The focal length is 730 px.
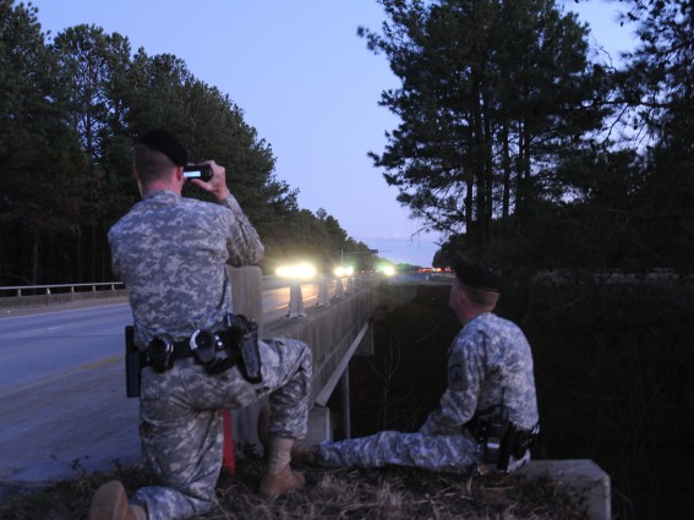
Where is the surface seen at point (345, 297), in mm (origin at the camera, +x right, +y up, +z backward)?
(-28, -844, -16188)

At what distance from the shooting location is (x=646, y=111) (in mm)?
9971

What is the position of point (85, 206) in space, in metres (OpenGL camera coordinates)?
(-13.74, 2.82, -38.10)

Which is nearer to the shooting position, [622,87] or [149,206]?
[149,206]

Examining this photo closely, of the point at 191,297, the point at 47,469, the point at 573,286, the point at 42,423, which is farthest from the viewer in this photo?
the point at 573,286

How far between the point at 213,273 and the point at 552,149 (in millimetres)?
13871

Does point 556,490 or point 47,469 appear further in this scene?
point 47,469

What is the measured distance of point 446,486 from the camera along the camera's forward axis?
3864 millimetres

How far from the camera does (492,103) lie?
1348 cm

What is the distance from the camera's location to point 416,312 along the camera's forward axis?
42174 mm

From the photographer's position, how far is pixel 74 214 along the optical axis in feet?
121

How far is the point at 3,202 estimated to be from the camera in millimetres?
37519

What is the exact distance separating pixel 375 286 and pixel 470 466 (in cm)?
2852

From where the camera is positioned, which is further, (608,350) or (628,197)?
(608,350)

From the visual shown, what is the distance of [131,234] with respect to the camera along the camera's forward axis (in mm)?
3297

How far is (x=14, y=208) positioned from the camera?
120ft

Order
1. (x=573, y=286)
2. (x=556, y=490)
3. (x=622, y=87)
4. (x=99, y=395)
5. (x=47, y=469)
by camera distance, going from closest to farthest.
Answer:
(x=556, y=490), (x=47, y=469), (x=99, y=395), (x=622, y=87), (x=573, y=286)

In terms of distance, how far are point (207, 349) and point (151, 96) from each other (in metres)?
43.2

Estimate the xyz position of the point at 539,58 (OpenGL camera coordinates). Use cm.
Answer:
(294, 309, -1116)

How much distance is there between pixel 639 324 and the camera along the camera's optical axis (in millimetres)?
12615

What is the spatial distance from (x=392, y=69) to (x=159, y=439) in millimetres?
26255

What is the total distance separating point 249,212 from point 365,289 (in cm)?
2998

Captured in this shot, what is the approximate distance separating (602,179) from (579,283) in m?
2.48
